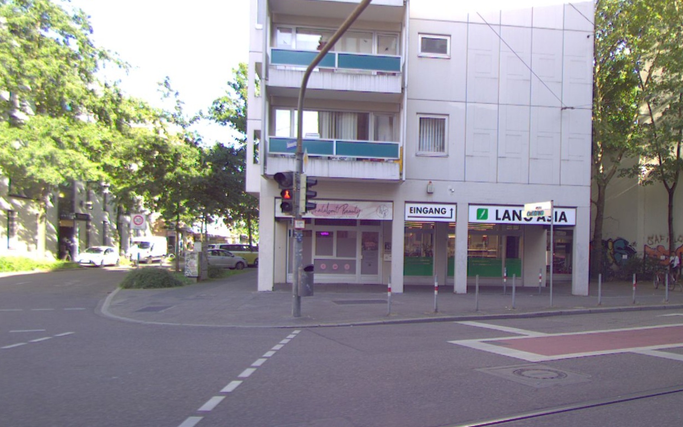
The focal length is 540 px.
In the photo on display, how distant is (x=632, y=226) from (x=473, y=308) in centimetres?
2439

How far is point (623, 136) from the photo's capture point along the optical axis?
3026 cm

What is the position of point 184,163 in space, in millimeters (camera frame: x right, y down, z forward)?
(-7818, -2377, 28791)

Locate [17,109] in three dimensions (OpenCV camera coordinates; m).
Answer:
(-19.64, -6.01, 36.46)

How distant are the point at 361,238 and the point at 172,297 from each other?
9.11m

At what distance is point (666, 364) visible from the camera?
6.78 meters

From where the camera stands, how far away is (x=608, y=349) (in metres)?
8.05

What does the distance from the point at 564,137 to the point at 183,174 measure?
17.5m

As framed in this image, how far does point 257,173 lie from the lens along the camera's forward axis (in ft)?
63.5

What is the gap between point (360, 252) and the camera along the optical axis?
77.3ft

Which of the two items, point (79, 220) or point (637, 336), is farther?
point (79, 220)

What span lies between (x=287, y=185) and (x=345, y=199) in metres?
6.73

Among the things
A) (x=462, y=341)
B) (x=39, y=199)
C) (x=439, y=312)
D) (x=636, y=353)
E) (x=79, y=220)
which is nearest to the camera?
(x=636, y=353)

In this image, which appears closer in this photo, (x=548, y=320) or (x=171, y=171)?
(x=548, y=320)

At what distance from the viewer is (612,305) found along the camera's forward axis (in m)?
15.2

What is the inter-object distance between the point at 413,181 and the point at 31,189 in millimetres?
29559

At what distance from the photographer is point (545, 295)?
58.9ft

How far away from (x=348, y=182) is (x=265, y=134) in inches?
126

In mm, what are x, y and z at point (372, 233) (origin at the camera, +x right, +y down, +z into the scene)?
(1535, 977, 26604)

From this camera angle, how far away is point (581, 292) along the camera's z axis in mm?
19031

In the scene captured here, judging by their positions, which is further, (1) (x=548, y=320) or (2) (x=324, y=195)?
(2) (x=324, y=195)

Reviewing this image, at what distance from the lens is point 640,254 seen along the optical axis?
28.8 m

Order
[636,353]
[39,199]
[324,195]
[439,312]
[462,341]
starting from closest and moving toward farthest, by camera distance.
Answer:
[636,353] → [462,341] → [439,312] → [324,195] → [39,199]
